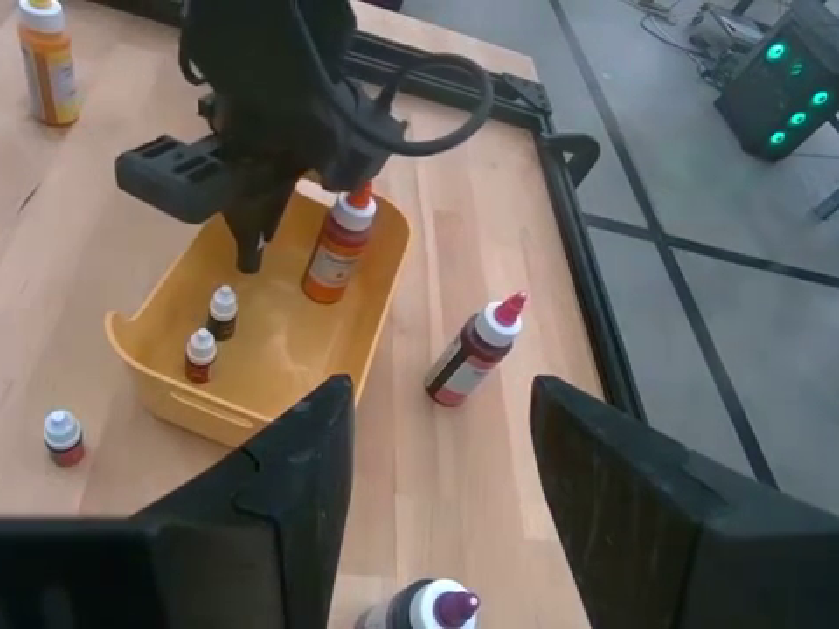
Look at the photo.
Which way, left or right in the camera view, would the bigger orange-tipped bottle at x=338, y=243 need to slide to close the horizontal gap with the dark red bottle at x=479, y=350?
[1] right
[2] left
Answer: 1
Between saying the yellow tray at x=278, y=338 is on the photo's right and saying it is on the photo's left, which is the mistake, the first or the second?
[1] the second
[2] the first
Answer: 2
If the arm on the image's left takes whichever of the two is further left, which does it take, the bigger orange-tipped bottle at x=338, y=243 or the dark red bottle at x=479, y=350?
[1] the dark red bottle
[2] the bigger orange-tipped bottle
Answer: 2
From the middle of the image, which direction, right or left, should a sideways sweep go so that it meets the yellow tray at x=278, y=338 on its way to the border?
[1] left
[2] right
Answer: 1
